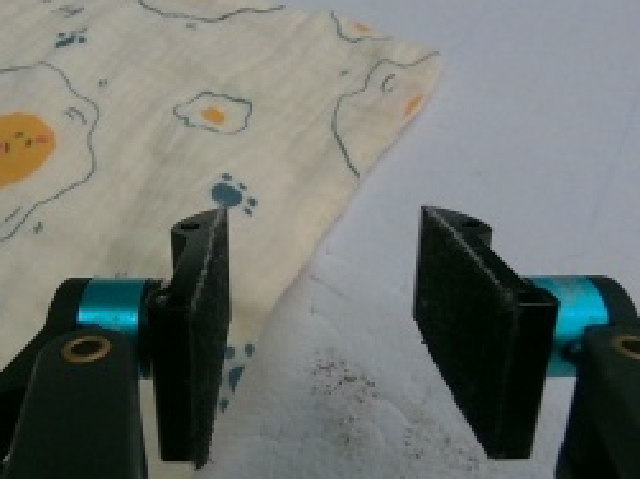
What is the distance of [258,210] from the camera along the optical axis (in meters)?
0.177

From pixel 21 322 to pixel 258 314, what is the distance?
0.215ft

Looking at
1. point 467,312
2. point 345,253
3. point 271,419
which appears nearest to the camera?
point 467,312

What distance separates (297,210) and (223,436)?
7.5 cm

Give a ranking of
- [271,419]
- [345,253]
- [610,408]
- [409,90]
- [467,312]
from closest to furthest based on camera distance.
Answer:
[610,408], [467,312], [271,419], [345,253], [409,90]

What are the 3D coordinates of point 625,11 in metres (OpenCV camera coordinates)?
(0.138, -0.104, 0.263)

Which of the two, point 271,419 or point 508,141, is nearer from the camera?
point 271,419

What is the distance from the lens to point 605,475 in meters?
0.067

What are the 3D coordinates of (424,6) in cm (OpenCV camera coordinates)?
(4.7, -10.6, 25.6)

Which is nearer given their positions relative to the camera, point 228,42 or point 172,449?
point 172,449

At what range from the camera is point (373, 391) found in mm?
144

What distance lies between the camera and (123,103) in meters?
0.203

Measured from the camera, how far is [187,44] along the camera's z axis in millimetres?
227

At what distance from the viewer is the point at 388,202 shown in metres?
0.183

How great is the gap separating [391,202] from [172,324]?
122mm

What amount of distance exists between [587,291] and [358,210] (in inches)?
4.02

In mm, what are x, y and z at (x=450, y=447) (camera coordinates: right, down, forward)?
(31, 50, 137)

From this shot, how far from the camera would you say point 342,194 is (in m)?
0.183

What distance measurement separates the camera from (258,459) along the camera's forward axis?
0.131 metres

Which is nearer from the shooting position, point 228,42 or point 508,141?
point 508,141

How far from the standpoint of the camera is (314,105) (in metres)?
0.209

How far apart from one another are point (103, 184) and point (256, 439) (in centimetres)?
9.8
